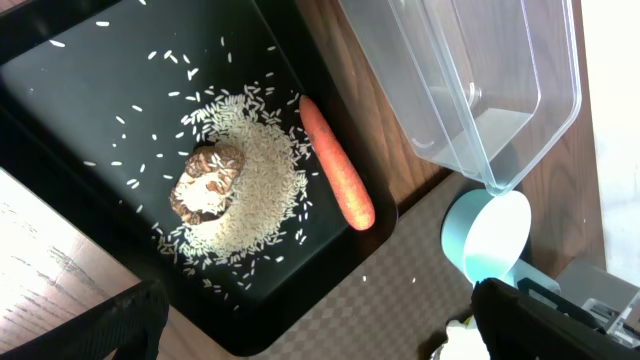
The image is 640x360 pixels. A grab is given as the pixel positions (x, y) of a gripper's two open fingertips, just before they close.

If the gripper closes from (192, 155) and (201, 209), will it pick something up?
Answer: No

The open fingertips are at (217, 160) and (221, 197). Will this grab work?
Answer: No

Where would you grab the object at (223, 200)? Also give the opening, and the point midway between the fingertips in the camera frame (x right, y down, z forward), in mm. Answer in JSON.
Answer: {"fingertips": [[211, 129], [226, 224]], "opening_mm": 77, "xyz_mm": [-79, -1, 249]}

